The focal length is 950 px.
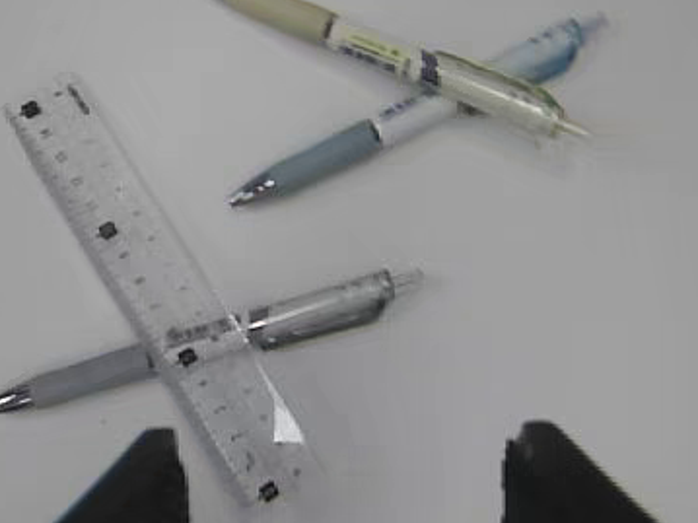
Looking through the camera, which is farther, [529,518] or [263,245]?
[263,245]

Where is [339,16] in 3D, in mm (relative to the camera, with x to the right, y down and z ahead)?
(-3, -88, 343)

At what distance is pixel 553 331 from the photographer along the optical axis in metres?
0.34

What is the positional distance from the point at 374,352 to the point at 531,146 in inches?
3.68

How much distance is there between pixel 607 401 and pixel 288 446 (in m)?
0.11

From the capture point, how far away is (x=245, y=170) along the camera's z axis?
1.093 feet

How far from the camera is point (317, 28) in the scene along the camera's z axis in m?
0.33

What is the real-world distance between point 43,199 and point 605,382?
0.671 ft

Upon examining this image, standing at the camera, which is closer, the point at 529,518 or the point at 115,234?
the point at 529,518

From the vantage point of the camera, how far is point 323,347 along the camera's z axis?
32.8cm

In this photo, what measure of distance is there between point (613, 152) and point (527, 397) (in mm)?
94

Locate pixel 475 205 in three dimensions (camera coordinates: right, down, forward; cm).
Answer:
(4.5, -2.0, 33.8)

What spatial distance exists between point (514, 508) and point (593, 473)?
0.042ft

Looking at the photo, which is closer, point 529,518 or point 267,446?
point 529,518

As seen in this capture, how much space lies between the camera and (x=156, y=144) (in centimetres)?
33.2

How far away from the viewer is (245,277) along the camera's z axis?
1.079 ft

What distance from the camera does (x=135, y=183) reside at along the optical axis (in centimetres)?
32.6

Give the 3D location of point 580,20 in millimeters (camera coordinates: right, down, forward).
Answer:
(85, -88, 350)

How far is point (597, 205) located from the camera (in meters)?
0.34

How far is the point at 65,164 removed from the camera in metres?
0.33

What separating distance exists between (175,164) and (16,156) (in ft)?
0.18
